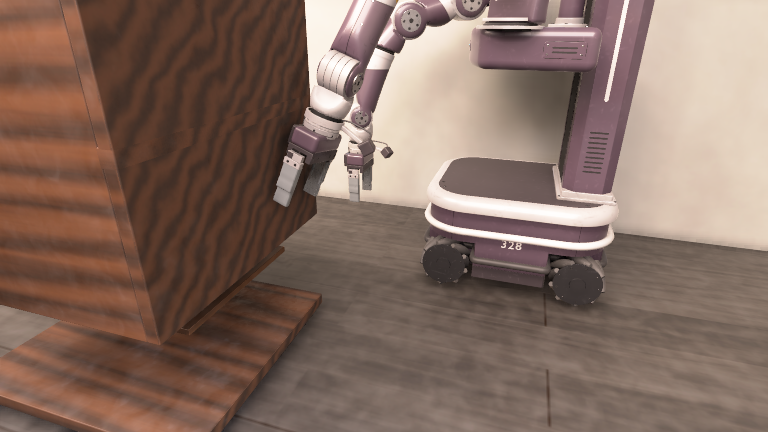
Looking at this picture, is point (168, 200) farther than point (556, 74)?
No

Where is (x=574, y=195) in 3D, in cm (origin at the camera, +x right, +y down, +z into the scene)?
(44.0, -4.7, 100.3)

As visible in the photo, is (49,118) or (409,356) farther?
(409,356)

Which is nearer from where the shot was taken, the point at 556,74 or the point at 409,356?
the point at 409,356

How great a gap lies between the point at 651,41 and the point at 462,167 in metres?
0.62

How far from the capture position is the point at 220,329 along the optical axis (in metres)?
0.89

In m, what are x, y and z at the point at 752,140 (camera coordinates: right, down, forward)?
(1.030, -0.211, 1.216)

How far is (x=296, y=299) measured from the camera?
0.99 m

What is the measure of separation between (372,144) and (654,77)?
96.0 centimetres

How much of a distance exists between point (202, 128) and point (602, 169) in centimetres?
82.6

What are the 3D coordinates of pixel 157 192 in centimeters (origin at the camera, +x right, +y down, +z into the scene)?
(-26.5, -2.7, 50.9)

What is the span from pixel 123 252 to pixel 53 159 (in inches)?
4.87

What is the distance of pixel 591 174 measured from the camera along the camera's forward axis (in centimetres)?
97.8

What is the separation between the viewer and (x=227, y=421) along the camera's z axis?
709mm

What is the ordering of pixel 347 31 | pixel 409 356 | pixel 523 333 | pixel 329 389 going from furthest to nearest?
pixel 523 333, pixel 409 356, pixel 329 389, pixel 347 31

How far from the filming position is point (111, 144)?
1.456 ft

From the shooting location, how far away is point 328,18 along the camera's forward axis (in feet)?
4.74

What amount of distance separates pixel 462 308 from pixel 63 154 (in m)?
0.82

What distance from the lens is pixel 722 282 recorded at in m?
1.15

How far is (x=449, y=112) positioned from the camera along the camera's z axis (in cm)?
144.0

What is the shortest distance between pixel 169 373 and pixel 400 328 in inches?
18.08

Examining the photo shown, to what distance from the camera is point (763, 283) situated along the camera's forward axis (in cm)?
114.3

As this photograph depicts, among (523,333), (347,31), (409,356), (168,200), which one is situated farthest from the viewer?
(523,333)
